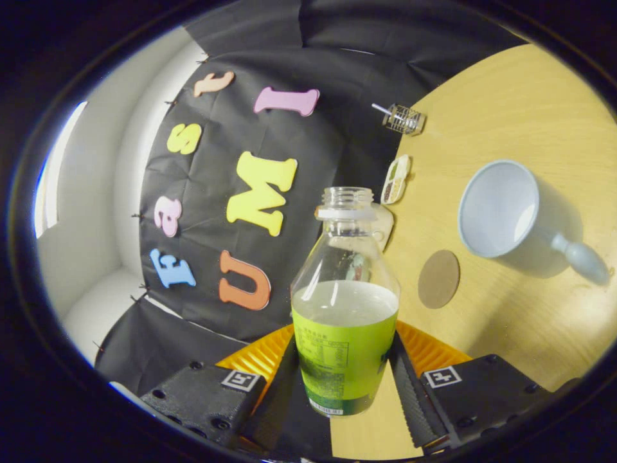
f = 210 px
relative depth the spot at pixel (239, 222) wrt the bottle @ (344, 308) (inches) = 31.9
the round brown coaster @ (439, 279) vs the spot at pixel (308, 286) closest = spot at pixel (308, 286)
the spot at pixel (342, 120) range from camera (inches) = 27.6
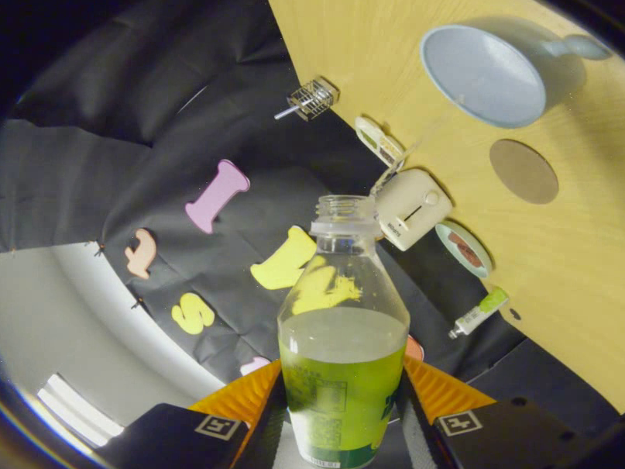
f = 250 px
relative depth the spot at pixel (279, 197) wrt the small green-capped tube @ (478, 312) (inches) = 10.3
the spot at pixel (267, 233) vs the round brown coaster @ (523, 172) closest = round brown coaster @ (523, 172)
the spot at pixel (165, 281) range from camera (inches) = 38.6
